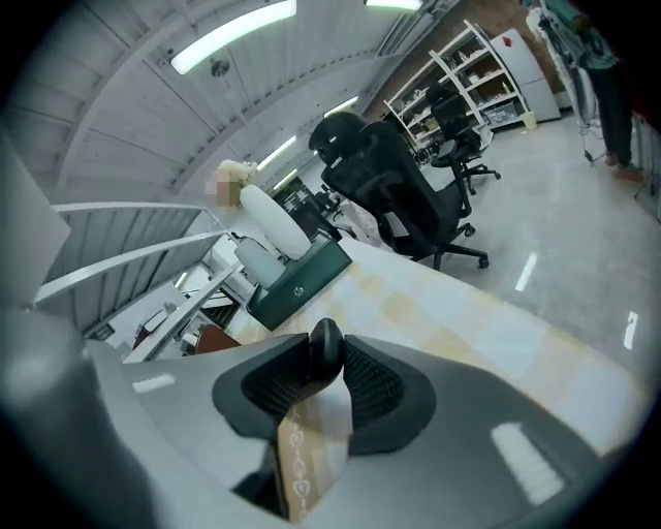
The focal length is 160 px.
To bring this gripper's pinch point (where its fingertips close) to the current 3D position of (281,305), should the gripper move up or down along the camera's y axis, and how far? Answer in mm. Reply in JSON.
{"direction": "down", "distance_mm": 45}

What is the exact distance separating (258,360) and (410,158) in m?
0.703

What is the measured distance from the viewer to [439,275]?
0.492ft

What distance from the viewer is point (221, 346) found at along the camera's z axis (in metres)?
0.253

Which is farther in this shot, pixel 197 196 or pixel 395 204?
pixel 197 196

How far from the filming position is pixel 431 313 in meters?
0.126

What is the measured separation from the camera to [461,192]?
2.106ft

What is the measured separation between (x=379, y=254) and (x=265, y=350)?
24.1 cm

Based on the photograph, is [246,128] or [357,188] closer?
[357,188]

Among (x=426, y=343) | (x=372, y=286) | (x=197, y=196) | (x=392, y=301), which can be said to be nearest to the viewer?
(x=426, y=343)

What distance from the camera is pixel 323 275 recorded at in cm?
32.0

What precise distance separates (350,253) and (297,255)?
123mm

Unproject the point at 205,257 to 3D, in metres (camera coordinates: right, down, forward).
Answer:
(-1.647, -0.018, 1.784)

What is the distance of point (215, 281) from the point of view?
1.018m

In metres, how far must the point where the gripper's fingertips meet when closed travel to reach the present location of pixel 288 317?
0.248

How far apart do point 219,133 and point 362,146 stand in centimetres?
277.6

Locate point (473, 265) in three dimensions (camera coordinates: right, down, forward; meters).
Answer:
(0.950, 0.038, 0.804)

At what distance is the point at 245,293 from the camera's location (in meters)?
2.041

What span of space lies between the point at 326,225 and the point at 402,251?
685 millimetres

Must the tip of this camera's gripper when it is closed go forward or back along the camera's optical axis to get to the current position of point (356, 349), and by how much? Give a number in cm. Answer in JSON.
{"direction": "back", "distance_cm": 2.4}

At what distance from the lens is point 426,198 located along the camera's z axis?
59.8 cm

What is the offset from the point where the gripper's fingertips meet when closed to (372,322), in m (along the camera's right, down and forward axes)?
(0.059, 0.021, 0.064)

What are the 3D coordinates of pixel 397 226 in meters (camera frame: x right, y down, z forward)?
(0.367, -0.172, 0.783)

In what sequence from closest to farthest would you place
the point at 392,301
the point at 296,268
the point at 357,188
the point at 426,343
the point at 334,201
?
the point at 426,343
the point at 392,301
the point at 296,268
the point at 357,188
the point at 334,201

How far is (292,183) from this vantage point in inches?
196.78

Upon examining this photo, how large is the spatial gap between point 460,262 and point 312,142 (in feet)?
3.819

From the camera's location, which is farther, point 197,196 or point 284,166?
point 284,166
